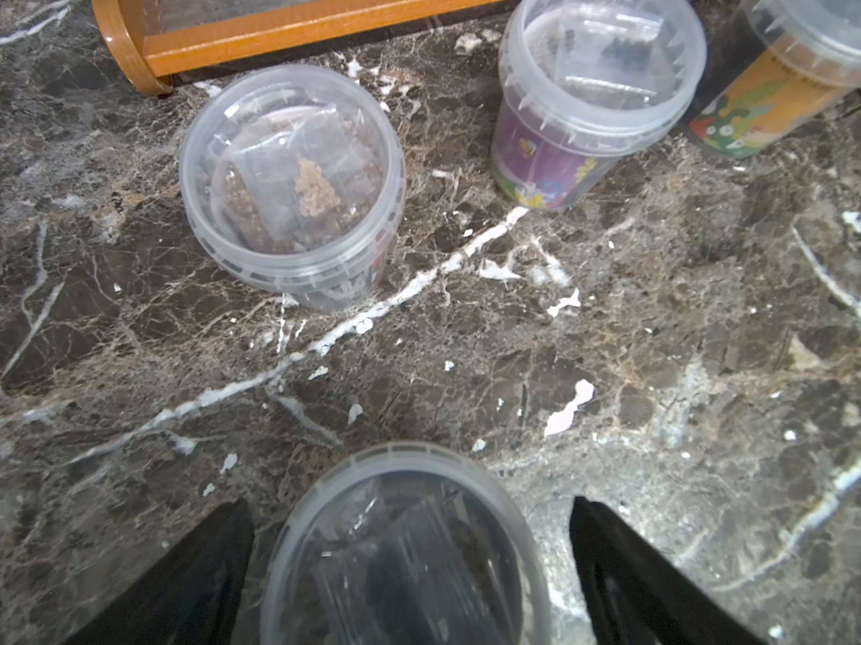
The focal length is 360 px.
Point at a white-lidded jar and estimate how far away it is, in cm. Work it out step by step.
Position in the image: (293, 166)
Endpoints: (184, 139), (401, 217)
Size in pixels = sqrt((401 - 184)**2 + (217 - 139)**2) = 231 px
Actual size ~ 7.0 cm
Distance from the camera = focal length * actual size / size in pixels = 360 * 7.0 / 231 = 10.9 cm
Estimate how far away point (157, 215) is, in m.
0.177
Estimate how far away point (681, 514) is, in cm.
14.8
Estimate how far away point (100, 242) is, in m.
0.173
